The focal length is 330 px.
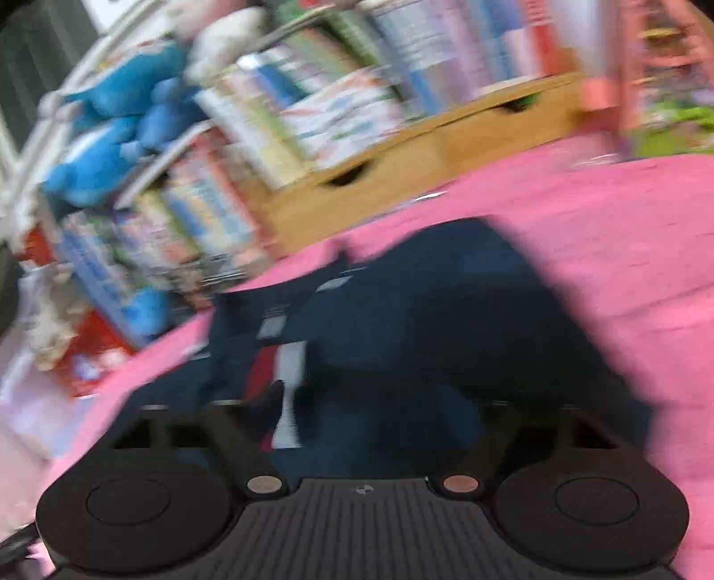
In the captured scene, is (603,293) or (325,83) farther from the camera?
(325,83)

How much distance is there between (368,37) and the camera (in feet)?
1.059

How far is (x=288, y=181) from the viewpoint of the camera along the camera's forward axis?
0.447 meters

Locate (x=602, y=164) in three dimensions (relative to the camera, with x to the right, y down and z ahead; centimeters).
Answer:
(25.0, -15.3, 26.1)

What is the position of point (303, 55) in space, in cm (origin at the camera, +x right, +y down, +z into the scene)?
(-8.1, -34.0, 34.6)

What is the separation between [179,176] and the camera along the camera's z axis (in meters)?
0.403

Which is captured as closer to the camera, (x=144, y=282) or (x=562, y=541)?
(x=562, y=541)

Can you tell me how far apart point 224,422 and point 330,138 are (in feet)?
1.177

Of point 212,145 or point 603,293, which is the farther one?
point 212,145

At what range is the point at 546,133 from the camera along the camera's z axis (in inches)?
13.02

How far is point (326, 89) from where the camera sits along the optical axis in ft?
1.062

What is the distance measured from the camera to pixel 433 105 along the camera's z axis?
0.351m

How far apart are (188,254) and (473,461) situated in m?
0.515

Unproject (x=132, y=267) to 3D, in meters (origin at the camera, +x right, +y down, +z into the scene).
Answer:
(-0.376, -0.069, 0.448)

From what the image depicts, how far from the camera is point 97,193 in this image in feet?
1.254

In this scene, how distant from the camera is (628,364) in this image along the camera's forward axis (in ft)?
0.402

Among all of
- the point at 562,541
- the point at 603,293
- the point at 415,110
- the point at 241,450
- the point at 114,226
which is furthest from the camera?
the point at 114,226

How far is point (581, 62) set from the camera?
0.906 ft

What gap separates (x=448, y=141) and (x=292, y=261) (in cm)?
24.4

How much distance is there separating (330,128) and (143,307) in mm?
377

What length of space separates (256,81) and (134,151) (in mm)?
209

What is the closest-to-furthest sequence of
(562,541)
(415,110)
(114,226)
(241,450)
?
(562,541)
(241,450)
(415,110)
(114,226)

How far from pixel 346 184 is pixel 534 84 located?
28.3 cm
